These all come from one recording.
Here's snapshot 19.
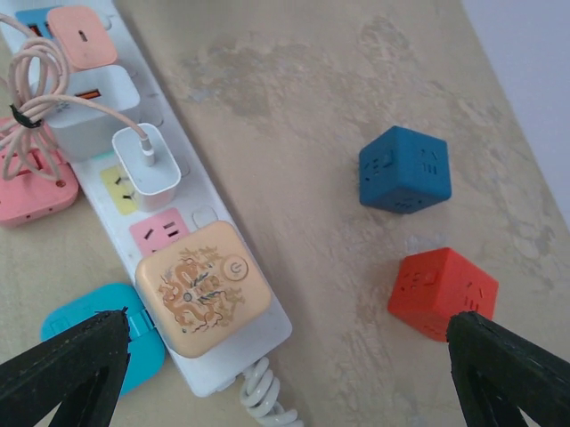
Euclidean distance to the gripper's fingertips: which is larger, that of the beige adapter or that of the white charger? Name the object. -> white charger
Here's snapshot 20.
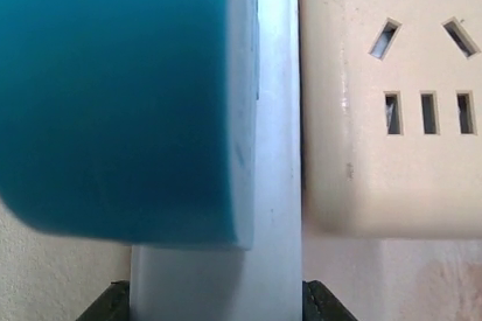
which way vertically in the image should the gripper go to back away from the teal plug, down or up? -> down
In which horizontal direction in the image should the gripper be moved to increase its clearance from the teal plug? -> right
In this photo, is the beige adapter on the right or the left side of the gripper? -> right
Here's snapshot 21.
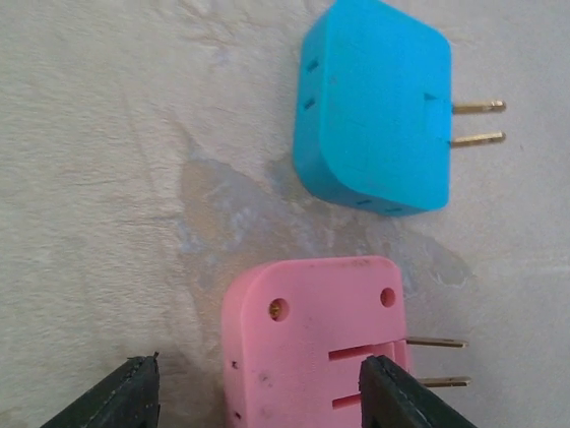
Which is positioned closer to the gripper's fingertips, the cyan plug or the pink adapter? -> pink adapter
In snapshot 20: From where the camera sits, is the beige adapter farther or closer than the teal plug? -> farther
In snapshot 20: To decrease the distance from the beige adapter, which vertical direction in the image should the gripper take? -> up
